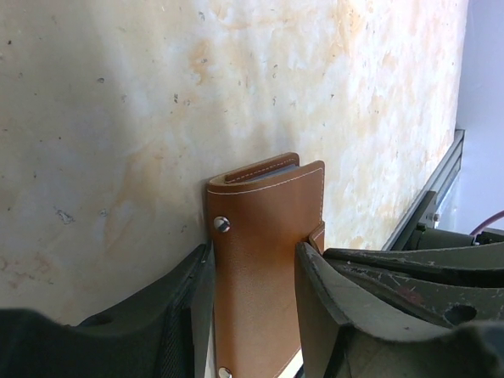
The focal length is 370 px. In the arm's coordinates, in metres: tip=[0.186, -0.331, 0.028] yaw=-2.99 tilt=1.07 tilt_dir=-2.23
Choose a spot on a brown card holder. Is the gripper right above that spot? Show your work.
Brown card holder: at (265, 199)
Going straight down, the gripper lands at: (244, 249)
Gap right in the image ≈ 0.008 m
Gap up in the image ≈ 0.021 m
Image right, in the arm's axes = (cos(yaw), sin(yaw)) = (cos(-2.99), sin(-2.99)) = (-0.989, -0.151)
Image up, in the arm's axes = (-sin(yaw), cos(yaw)) = (0.151, -0.989)
Move = gap right × image right + gap up × image up = 0.008 × (-0.989, -0.151) + 0.021 × (0.151, -0.989) = (-0.005, -0.022) m
Goal = tip + move = (0.186, -0.331) + (-0.005, -0.022) = (0.181, -0.353) m
Length of the move = √((-0.005)² + (-0.022)²) = 0.023 m
Lined up (within 0.02 m)? 0.023 ≥ 0.02, so no
